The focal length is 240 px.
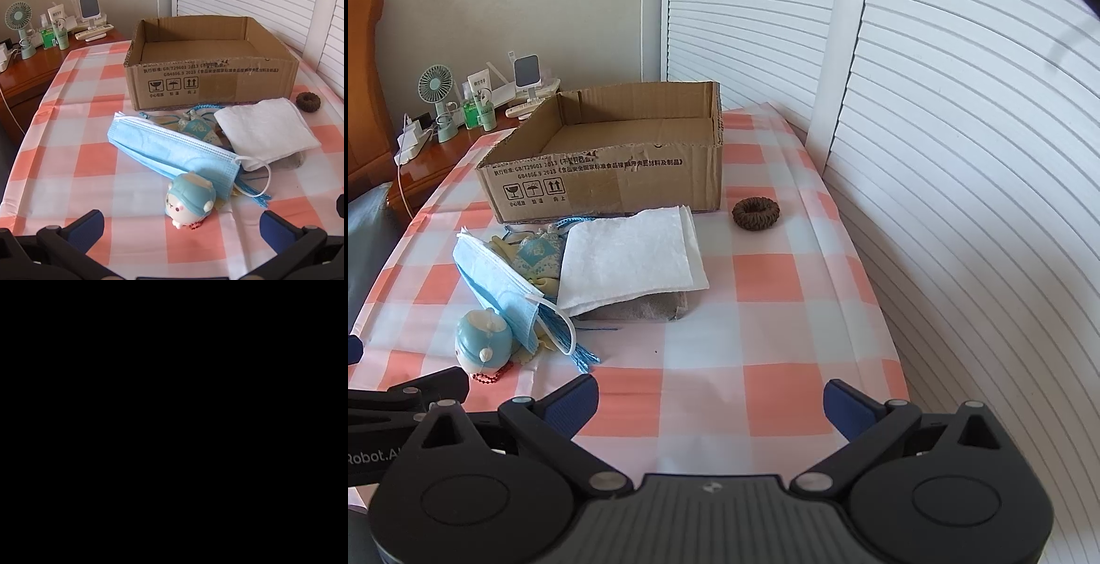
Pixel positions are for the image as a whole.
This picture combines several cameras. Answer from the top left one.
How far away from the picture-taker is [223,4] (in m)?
0.743

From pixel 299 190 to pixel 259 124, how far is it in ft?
0.304

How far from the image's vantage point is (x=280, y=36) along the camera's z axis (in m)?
0.592

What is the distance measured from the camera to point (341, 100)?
452 millimetres

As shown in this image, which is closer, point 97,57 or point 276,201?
point 276,201

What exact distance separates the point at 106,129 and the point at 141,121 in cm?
7.7

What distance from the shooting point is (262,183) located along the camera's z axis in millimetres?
260

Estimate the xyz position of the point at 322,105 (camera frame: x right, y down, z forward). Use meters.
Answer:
(0.265, -0.065, 0.359)

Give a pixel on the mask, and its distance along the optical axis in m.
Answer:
(172, 152), 0.265 m

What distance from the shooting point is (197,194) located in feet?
0.676

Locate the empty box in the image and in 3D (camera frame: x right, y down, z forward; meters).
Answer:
(210, 68), at (0.052, -0.097, 0.313)

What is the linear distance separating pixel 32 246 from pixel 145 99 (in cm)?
28.6

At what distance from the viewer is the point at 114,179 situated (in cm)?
27.6

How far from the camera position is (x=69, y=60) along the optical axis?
51.0 cm

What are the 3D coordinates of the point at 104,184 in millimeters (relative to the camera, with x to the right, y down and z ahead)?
(-80, 51, 271)

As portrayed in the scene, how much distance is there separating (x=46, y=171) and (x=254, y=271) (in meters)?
0.297

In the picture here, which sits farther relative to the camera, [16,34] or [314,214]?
[16,34]

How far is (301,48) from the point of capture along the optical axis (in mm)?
540

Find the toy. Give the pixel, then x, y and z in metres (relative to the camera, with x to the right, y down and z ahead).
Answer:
[190, 198], at (0.016, 0.051, 0.205)

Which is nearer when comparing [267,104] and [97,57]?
[267,104]
